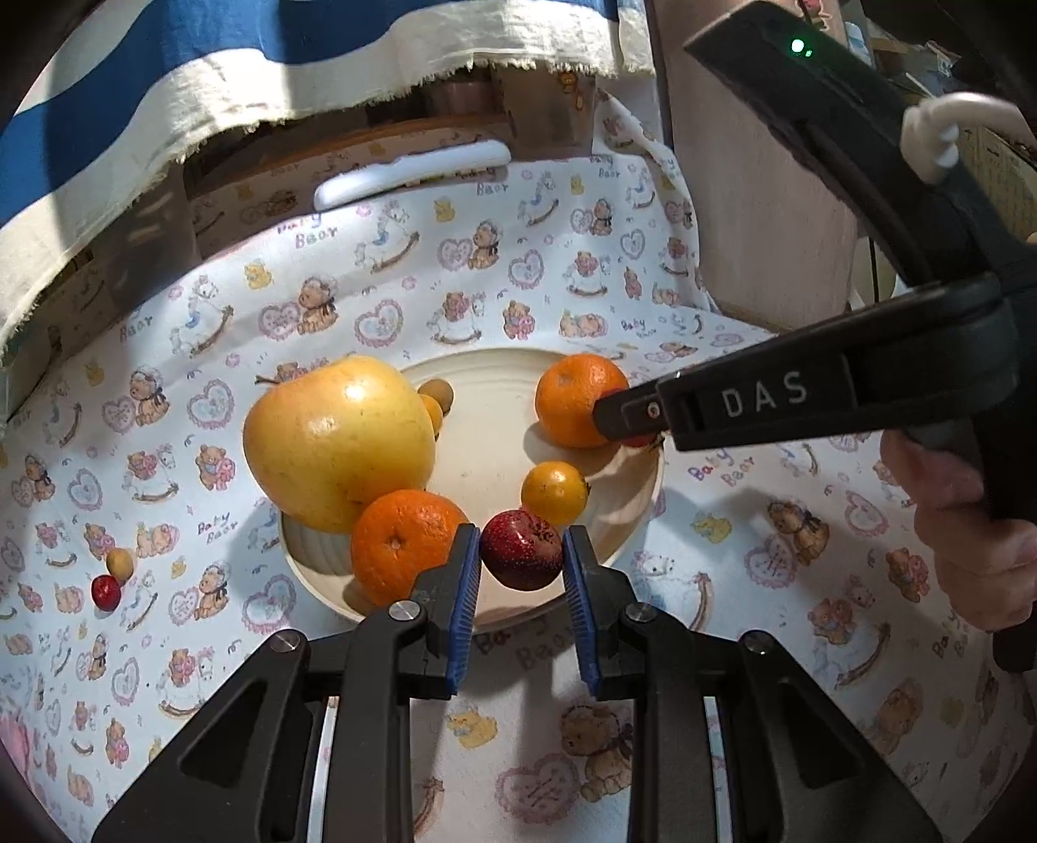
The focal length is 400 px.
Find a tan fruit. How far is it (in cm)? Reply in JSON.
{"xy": [340, 437], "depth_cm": 14.2}
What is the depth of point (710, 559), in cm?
15.3
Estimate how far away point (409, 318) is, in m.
0.27
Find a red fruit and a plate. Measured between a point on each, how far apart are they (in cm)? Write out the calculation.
Red fruit: pixel (520, 548), depth ≈ 11.1 cm
Plate: pixel (491, 440), depth ≈ 22.6 cm
Gap across the image ≈ 3.3 cm
Depth gap = 22.6 − 11.1 = 11.5 cm
Distance = √(gap across the image² + depth gap²) = √(3.3² + 11.5²) = 12.0 cm
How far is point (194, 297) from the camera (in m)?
0.17
